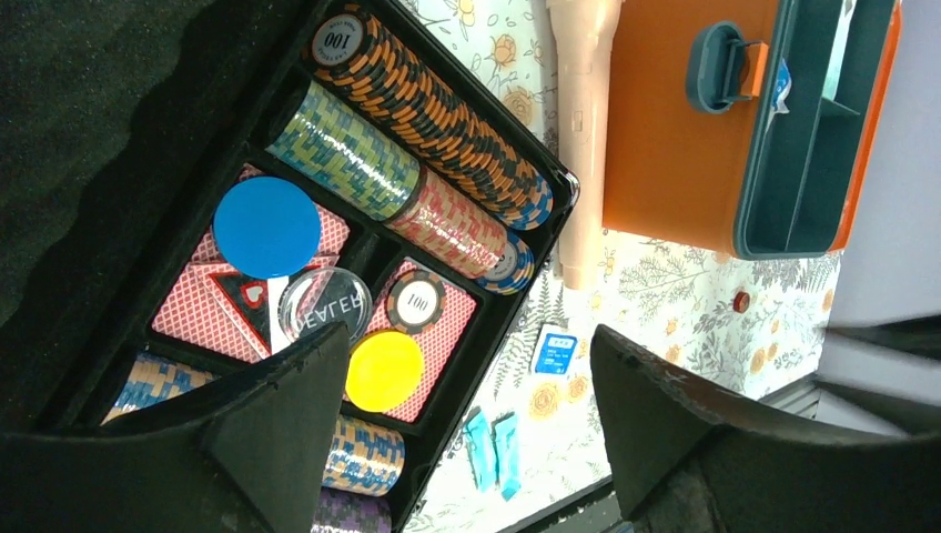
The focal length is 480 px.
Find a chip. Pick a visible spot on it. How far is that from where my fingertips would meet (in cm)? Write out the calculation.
Where the fingertips would meet: pixel (465, 331), depth ~ 14.9 cm
Chip: pixel (416, 300), depth ~ 28.8 cm
Ahead = object depth - fingertip depth = 28.8 - 14.9 = 13.9 cm
Right of the fingertips ~ -3.2 cm
Down from the fingertips ~ -0.1 cm
Distance = sqrt(ahead**2 + right**2 + down**2) = sqrt(13.9**2 + (-3.2)**2 + (-0.1)**2) = 14.3 cm
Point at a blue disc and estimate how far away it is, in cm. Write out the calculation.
Position in the image: (265, 222)
Edges: (213, 227), (321, 227)
Span in the image = 321 - 213 = 108 px
Real span ~ 4.9 cm
Depth = focal length * real span / span in the image = 480 * 4.9 / 108 = 21.8 cm
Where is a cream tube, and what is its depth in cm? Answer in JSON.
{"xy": [579, 94], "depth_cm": 31.9}
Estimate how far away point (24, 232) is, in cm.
15.9
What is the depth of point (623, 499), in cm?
11.3
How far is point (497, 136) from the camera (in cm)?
28.4
